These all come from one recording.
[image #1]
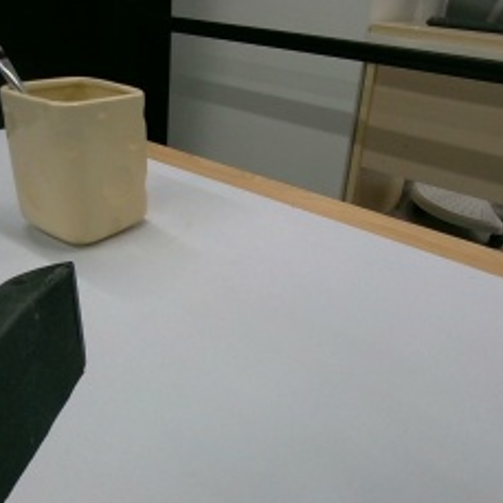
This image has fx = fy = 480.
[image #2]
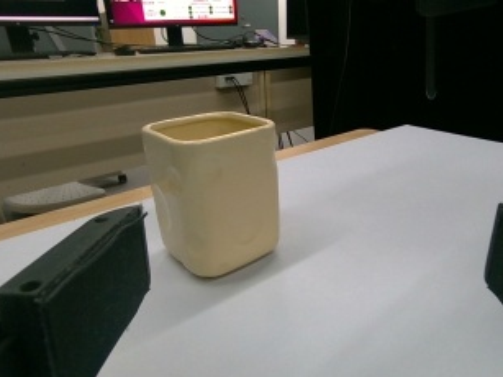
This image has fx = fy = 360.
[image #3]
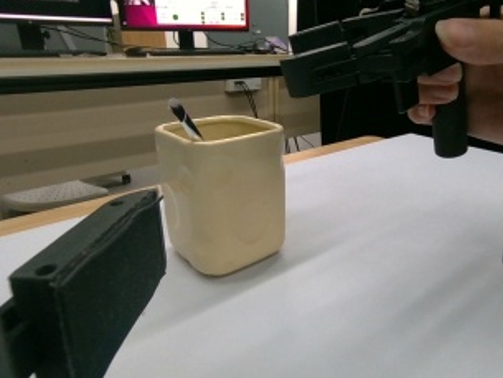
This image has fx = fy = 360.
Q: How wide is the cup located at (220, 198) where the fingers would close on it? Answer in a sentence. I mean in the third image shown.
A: The real-world width of the cup located at (220, 198) is close to 97 mm.
